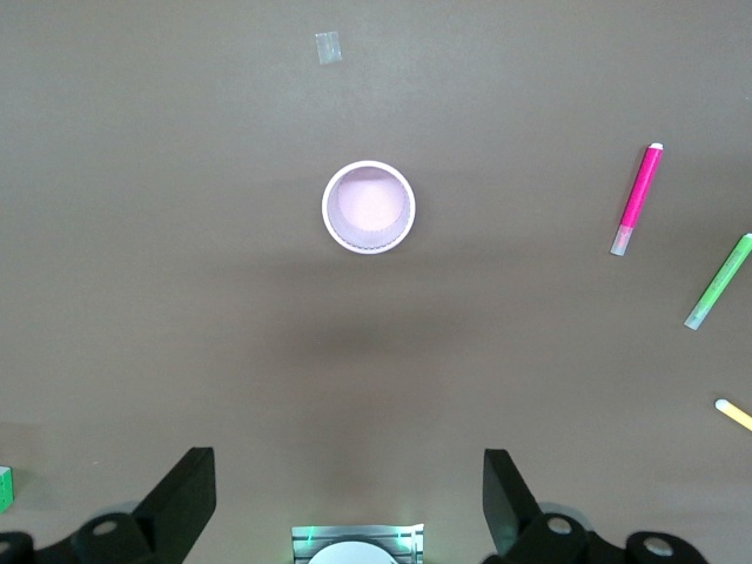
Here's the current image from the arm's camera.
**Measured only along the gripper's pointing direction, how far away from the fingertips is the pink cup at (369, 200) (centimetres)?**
around 37.2 centimetres

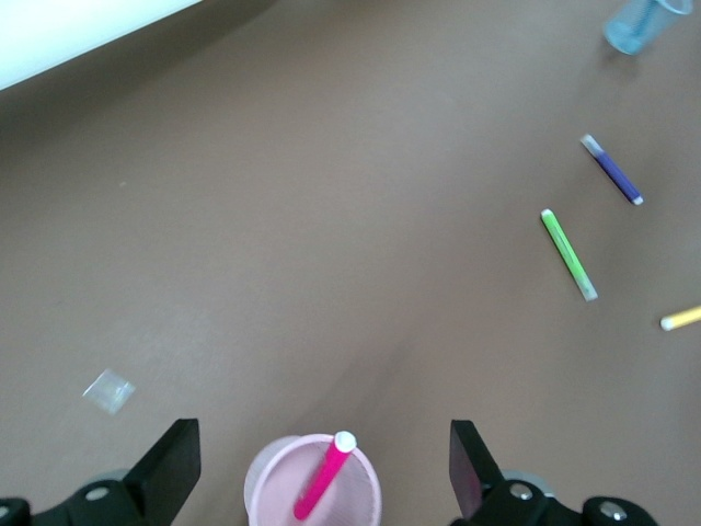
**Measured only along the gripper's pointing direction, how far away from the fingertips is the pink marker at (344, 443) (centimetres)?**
around 11.5 centimetres

